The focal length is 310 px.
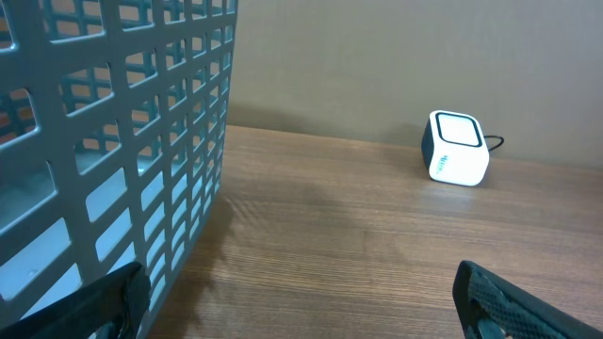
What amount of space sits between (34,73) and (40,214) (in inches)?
1.68

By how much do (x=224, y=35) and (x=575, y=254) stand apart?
0.488 metres

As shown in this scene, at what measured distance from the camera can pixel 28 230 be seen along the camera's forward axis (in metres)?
0.091

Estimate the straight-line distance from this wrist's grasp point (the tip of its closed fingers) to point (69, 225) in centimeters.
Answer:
8.5

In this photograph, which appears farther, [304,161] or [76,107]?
[304,161]

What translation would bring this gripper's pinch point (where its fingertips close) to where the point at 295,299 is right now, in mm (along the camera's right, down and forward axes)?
(-5, 88, 192)

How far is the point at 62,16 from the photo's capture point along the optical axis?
324mm

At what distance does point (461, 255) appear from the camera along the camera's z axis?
0.365m

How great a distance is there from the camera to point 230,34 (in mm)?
265

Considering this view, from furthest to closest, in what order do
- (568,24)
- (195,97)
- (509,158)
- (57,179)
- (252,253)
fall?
(509,158) > (568,24) > (252,253) > (195,97) > (57,179)

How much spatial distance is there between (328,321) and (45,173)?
360 mm

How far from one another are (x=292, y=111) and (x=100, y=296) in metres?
0.569

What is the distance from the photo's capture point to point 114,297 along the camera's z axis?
0.259 ft

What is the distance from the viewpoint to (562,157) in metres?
0.640

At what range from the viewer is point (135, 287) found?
8.8 cm

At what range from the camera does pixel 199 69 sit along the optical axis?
0.207 meters

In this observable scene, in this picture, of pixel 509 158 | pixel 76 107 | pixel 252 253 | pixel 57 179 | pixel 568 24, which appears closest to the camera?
pixel 57 179

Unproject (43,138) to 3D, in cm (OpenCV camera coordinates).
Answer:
(-7.7, -0.9, 9.0)

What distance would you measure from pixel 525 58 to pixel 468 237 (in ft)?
1.251

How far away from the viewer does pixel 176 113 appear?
0.603 ft

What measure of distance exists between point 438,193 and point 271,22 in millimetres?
409

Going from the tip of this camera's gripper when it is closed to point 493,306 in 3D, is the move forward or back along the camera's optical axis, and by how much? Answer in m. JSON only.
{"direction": "back", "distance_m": 0.020}

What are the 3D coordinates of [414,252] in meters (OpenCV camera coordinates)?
(0.133, 0.098, 0.360)

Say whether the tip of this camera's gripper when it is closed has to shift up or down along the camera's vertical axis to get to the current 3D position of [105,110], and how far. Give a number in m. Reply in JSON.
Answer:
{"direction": "up", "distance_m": 0.057}

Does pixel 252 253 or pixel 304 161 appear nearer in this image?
pixel 252 253

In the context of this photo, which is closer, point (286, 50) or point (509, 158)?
point (286, 50)

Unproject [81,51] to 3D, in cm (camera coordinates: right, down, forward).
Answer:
(-7.1, -3.8, 9.7)
